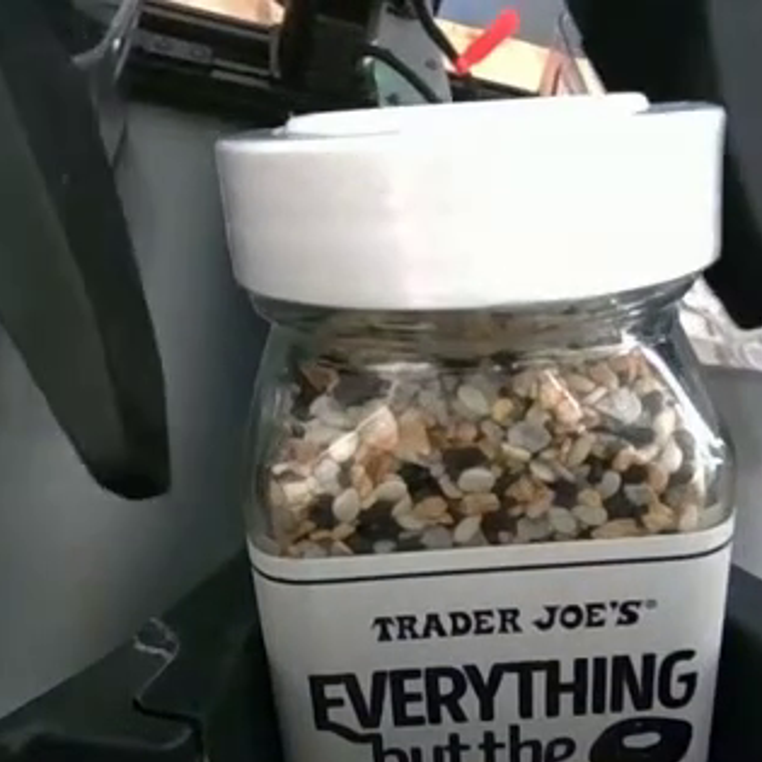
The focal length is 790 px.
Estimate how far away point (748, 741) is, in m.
0.073
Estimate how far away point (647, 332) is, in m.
0.069
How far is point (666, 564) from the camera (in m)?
0.069
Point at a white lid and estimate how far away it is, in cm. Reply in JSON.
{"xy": [468, 204], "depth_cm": 5.9}
